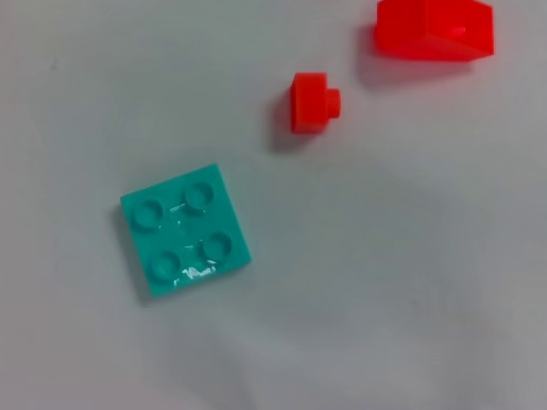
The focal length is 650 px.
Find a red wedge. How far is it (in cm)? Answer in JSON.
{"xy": [434, 21], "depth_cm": 18.5}
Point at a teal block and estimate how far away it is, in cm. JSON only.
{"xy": [186, 242], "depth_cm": 19.2}
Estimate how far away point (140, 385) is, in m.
0.193
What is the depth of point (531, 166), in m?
0.201
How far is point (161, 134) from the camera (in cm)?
20.4
